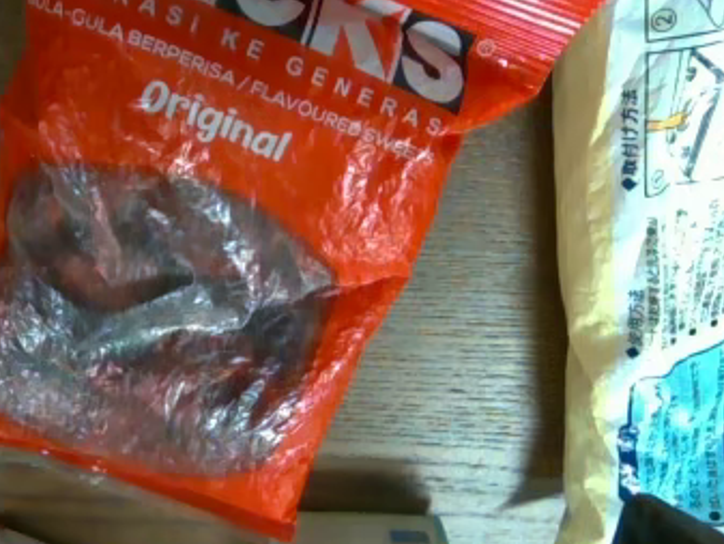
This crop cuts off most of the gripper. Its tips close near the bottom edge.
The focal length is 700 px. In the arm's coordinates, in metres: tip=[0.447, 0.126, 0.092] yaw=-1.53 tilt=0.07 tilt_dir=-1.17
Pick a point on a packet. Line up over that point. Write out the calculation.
Packet: at (252, 89)
Where the gripper would land: (250, 258)
Error right in the picture ~ 0.000 m
Error up in the picture ~ 0.048 m
Picture right, in the arm's axes = (cos(yaw), sin(yaw)) = (cos(-1.53), sin(-1.53)) = (0.041, -0.999)
Picture up, in the arm's axes = (-sin(yaw), cos(yaw)) = (0.999, 0.041)
Move = error right * picture right + error up * picture up = 0.000 * (0.041, -0.999) + 0.048 * (0.999, 0.041) = (0.048, 0.002) m
Goal = tip + move = (0.447, 0.126) + (0.048, 0.002) = (0.495, 0.128) m
Distance to move = sqrt(0.048**2 + 0.002**2) = 0.048 m
Lined up before moving (within 0.02 m)? 0.048 >= 0.02, so no
